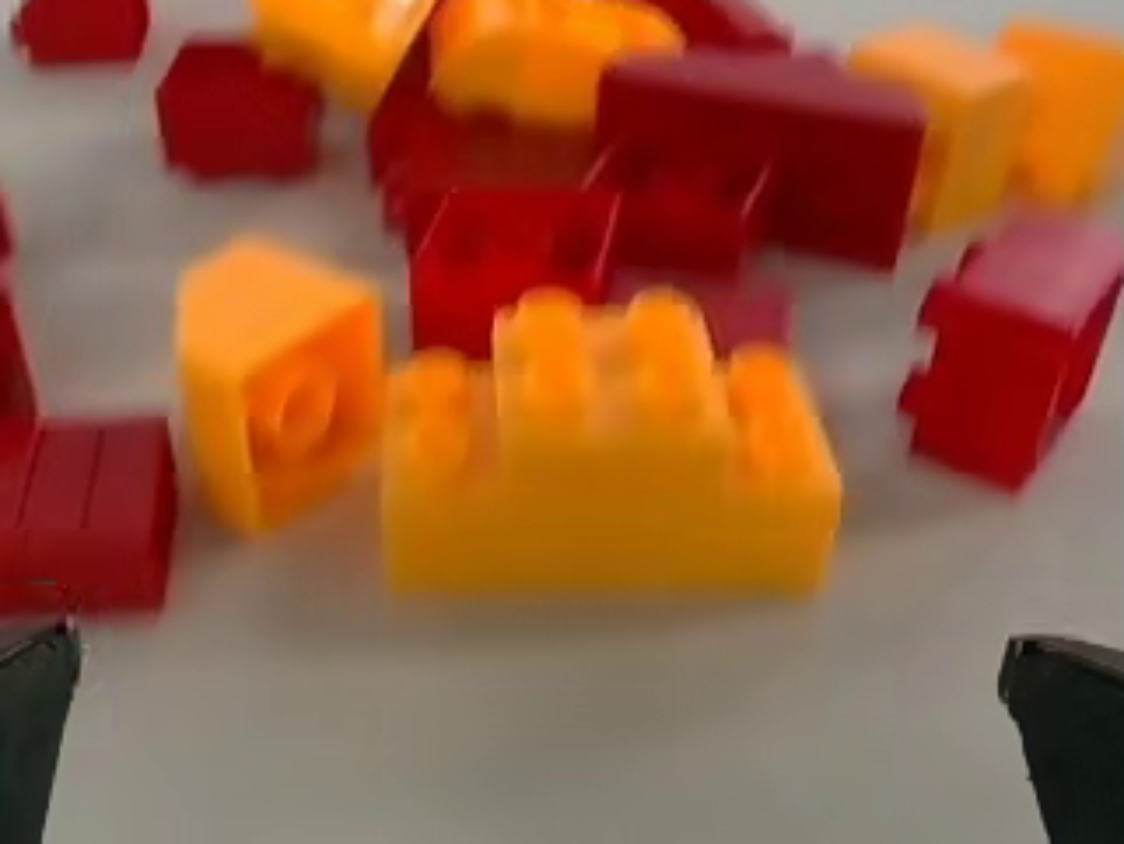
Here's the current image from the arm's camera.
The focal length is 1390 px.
Which direction should the block @ (975,92) be nudged, left or right, to bring it sideways toward the large orange-yellow brick @ (281,348) in the picture?

Left.

Sharing only one half of the picture, left or right, which half would mostly leave out the large orange-yellow brick @ (281,348)?

Right.

Poking the block @ (975,92) so it moves toward the image's vertical centre line: left or right side?

Right.

